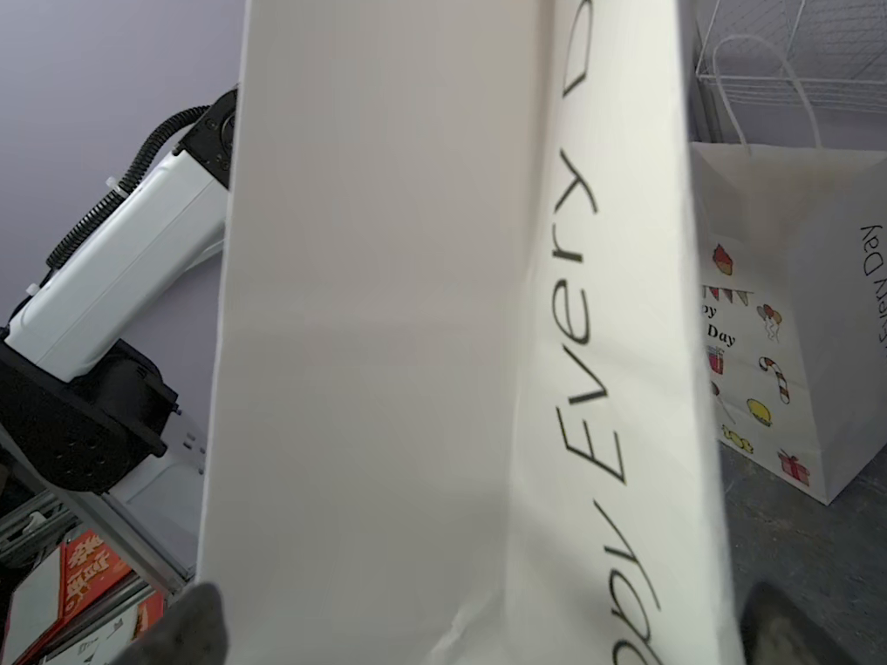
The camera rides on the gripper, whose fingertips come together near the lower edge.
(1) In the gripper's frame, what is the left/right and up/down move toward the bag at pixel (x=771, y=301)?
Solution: 0.230 m to the right, 0.127 m down
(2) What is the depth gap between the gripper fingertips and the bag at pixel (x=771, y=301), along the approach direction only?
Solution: 0.350 m
